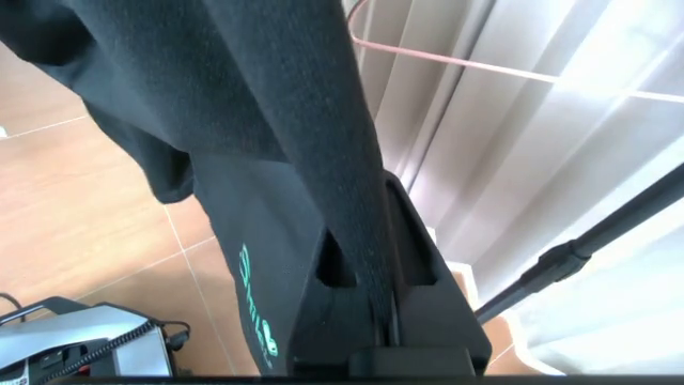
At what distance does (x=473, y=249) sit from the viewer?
118.3 centimetres

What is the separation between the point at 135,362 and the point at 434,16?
1.10m

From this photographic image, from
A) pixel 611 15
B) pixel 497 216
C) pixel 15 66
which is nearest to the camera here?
pixel 611 15

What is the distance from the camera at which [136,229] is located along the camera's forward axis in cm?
114.7

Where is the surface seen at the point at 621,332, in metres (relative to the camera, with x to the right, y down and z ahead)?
(0.673, 0.337, 0.809)

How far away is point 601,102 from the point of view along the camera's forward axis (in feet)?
2.15

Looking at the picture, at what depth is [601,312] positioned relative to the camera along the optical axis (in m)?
0.84

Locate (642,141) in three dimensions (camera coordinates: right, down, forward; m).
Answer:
(0.546, -0.090, 0.611)

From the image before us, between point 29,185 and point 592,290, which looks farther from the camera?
point 29,185

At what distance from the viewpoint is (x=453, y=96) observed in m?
0.93

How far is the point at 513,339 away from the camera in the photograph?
1128 millimetres

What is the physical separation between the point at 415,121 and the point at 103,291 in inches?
42.96

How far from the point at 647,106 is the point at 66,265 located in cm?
147.4

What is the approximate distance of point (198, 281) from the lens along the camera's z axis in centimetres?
111.9

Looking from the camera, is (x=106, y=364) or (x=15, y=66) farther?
(x=15, y=66)

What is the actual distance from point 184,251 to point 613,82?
1.23 metres

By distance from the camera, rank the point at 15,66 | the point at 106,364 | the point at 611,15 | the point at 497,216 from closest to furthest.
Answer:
the point at 611,15 → the point at 106,364 → the point at 497,216 → the point at 15,66

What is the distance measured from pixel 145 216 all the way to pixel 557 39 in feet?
4.18

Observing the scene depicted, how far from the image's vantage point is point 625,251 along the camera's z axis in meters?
0.73

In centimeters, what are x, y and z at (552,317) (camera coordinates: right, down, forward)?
(61.4, 36.5, 98.6)

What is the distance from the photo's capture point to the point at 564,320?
95.0 cm

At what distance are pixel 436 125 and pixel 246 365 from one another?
35.53 inches

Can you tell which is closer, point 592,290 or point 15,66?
point 592,290
